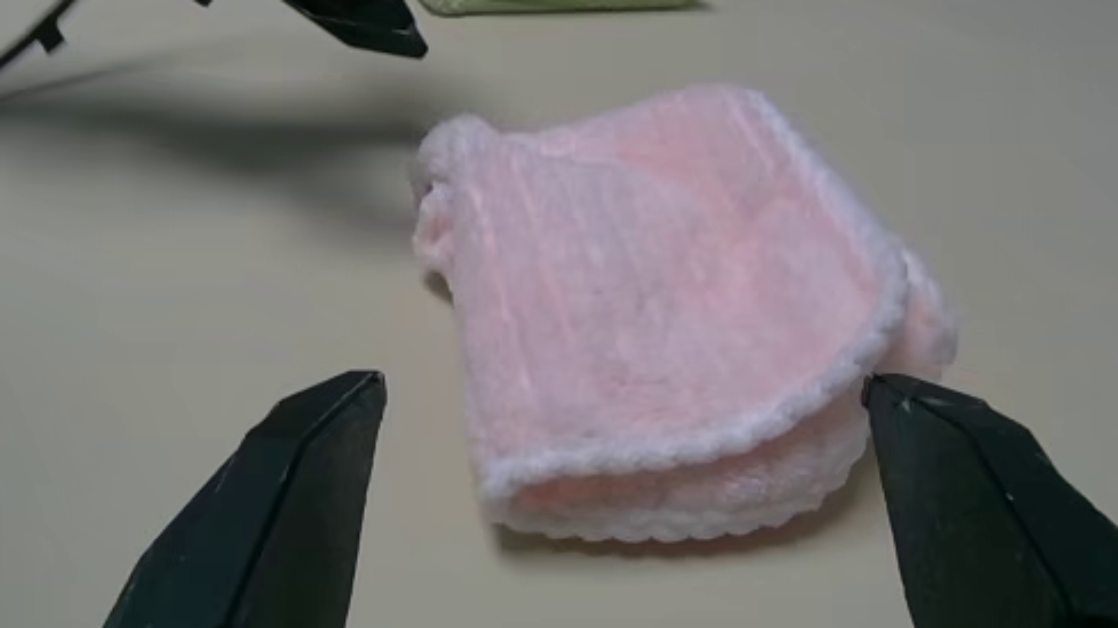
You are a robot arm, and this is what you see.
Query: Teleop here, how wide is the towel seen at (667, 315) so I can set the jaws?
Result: about 13.3 cm
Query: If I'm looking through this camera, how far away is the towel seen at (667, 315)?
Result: about 24.6 cm
